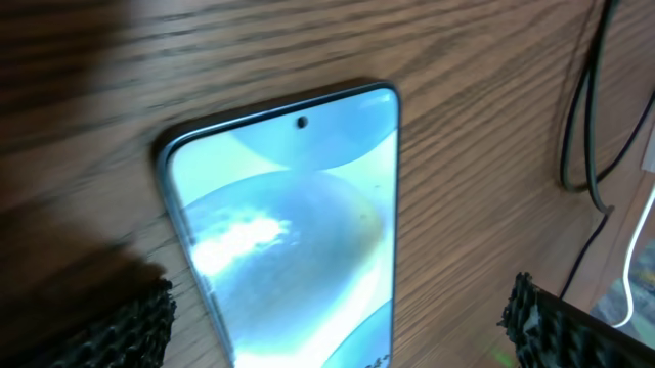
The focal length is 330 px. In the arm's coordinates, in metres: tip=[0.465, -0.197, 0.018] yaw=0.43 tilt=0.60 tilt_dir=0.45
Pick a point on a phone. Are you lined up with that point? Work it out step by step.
Phone: pixel (276, 170)
Where the gripper would land if lowered vertically: (292, 265)
Error right in the picture ≈ -0.004 m
Error up in the picture ≈ 0.035 m
Picture right, in the arm's axes = (cos(yaw), sin(yaw)) = (cos(0.43), sin(0.43)) = (0.909, 0.417)
Picture up, in the arm's axes = (-sin(yaw), cos(yaw)) = (-0.417, 0.909)
Move = error right × picture right + error up × picture up = -0.004 × (0.909, 0.417) + 0.035 × (-0.417, 0.909) = (-0.018, 0.030) m
New position = tip + move = (0.465, -0.197) + (-0.018, 0.030) = (0.447, -0.167) m
Length of the move = √((-0.018)² + 0.030²) = 0.035 m
Lined up (within 0.02 m)? 0.035 ≥ 0.02, so no
